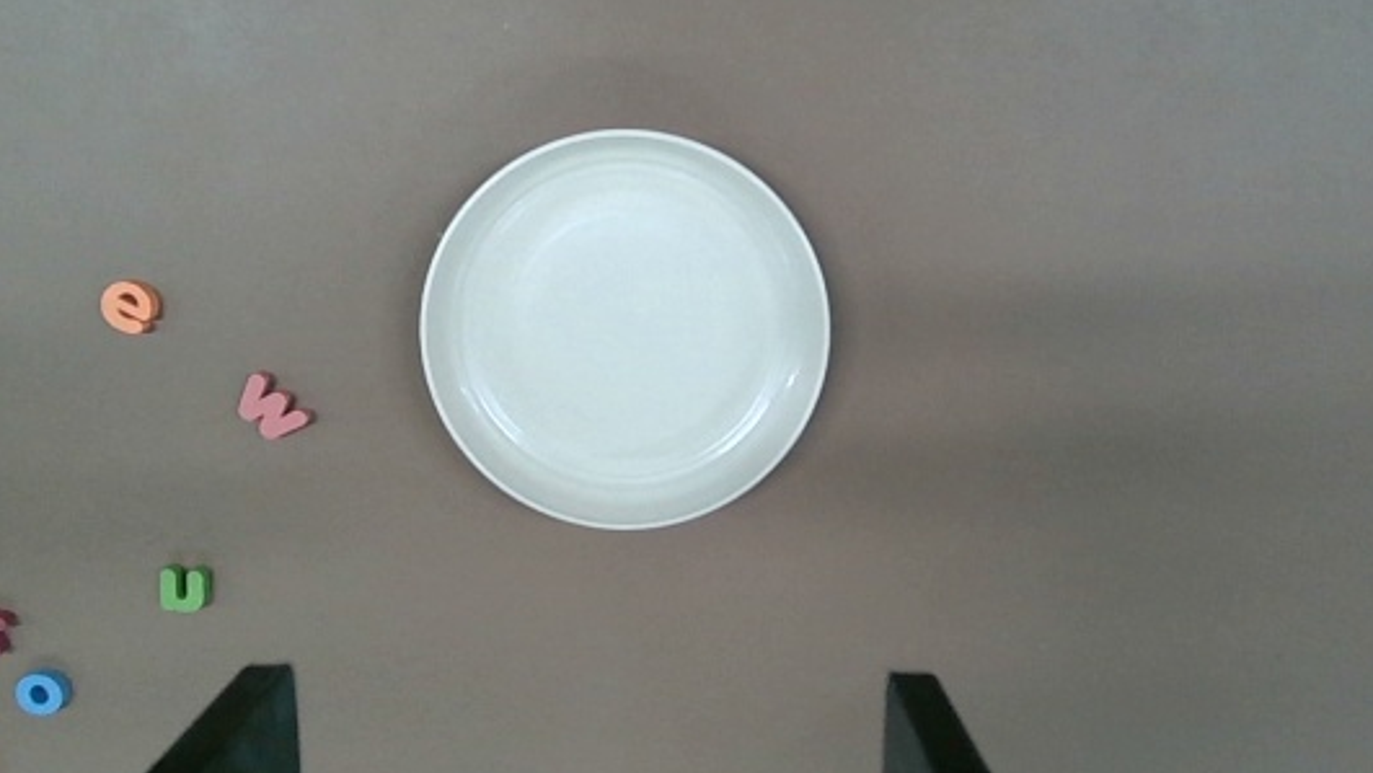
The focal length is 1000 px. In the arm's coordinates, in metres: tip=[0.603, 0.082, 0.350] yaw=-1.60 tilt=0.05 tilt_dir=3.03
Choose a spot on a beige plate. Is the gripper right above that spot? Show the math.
Beige plate: pixel (621, 327)
Going straight down, the gripper lands at: (640, 332)
Offset right in the image ≈ -0.009 m
Offset up in the image ≈ 0.003 m
Image right, in the arm's axes = (cos(yaw), sin(yaw)) = (cos(-1.60), sin(-1.60)) = (-0.029, -1.000)
Image up, in the arm's axes = (-sin(yaw), cos(yaw)) = (1.000, -0.029)
Move = offset right × image right + offset up × image up = -0.009 × (-0.029, -1.000) + 0.003 × (1.000, -0.029) = (0.003, 0.009) m
Goal = tip + move = (0.603, 0.082) + (0.003, 0.009) = (0.606, 0.091) m
Distance to move = √(0.003² + 0.009²) = 0.009 m
Lined up (within 0.02 m)? 0.009 < 0.02, so yes
